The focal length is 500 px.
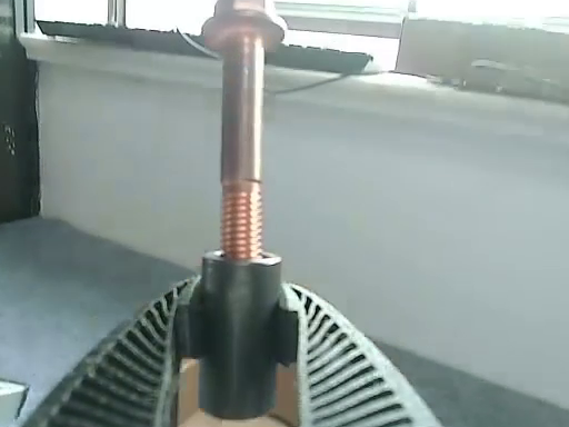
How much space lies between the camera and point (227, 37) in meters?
0.12

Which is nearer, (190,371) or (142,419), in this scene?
(142,419)

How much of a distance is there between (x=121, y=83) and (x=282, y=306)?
616 millimetres

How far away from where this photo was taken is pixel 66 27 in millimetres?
689

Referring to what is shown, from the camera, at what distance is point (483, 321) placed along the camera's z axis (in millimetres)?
495

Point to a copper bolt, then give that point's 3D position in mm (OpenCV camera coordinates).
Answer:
(241,116), at (-10, -23, 119)

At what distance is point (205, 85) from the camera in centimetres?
59.1

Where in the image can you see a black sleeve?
[237, 350]

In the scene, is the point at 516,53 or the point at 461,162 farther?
the point at 461,162

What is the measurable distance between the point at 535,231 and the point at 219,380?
41.4cm

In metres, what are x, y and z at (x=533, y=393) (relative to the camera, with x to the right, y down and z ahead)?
(0.235, 0.169, 0.488)

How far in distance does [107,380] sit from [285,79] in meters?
0.47

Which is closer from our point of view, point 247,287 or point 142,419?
point 142,419

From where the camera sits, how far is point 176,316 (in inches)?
4.32

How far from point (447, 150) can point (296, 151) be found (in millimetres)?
160

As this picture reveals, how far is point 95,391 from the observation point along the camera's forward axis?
0.09 metres

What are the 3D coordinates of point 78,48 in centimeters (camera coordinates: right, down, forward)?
(-28.7, -23.0, 68.5)

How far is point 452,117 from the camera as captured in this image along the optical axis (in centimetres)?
45.7

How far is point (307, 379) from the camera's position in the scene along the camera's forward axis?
93 millimetres
